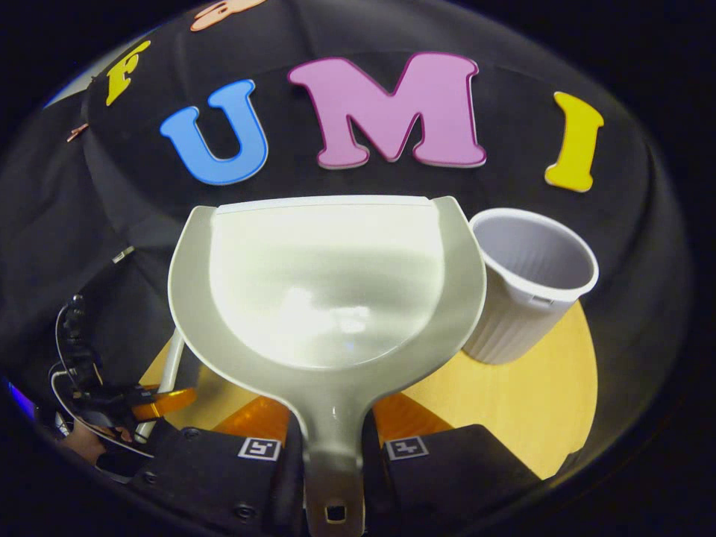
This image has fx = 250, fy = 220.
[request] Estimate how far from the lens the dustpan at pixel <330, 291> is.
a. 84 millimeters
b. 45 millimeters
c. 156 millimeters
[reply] c
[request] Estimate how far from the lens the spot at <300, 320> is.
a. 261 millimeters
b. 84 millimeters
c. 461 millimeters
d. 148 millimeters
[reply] d
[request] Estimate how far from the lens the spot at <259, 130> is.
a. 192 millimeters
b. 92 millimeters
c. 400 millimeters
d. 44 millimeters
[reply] c
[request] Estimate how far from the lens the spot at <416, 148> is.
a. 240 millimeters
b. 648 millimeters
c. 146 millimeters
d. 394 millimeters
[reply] d
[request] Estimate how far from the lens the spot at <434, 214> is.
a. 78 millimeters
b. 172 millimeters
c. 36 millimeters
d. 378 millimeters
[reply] b
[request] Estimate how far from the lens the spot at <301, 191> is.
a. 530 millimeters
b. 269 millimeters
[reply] a
